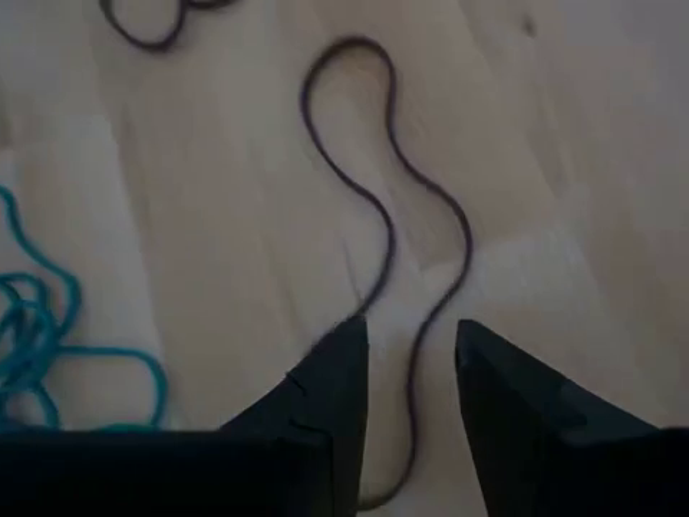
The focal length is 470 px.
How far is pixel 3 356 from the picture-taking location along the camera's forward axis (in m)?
0.165

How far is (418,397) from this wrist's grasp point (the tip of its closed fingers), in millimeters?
29

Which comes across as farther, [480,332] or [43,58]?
[43,58]

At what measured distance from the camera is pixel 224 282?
150mm

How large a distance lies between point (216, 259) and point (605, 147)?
4.80 inches

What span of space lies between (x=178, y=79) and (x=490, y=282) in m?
0.130

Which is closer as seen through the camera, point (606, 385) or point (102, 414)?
point (606, 385)

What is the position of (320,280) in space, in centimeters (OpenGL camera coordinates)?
(-0.7, -0.7, -14.2)

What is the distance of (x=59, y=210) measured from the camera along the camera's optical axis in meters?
0.173

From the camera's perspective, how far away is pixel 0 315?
0.555 feet

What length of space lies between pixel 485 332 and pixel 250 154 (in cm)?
10.1

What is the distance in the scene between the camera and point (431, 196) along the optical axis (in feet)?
0.456

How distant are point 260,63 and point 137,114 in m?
0.050

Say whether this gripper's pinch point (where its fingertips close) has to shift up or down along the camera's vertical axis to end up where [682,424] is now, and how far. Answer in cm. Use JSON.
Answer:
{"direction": "down", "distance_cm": 2.2}

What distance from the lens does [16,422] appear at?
158 millimetres

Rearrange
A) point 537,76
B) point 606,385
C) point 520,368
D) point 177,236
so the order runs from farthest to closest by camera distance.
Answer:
1. point 177,236
2. point 537,76
3. point 606,385
4. point 520,368

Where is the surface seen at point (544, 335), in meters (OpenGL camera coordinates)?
(0.054, -0.021, -0.124)

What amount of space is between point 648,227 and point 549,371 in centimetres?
7.3

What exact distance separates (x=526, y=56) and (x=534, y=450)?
12.1 cm

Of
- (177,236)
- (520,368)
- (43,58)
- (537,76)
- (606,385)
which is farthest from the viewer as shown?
(43,58)

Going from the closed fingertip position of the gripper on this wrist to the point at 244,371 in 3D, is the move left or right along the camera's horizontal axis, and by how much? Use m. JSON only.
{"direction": "left", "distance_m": 0.045}

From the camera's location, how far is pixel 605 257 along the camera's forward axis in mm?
123

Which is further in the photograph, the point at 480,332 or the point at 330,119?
the point at 330,119

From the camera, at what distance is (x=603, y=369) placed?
0.389 feet

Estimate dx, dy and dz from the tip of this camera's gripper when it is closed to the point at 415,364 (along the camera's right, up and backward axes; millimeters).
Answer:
(5, -11, -22)

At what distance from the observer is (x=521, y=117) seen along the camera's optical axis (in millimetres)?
137

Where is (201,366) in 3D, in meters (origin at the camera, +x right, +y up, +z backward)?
(-0.044, -0.034, -0.147)
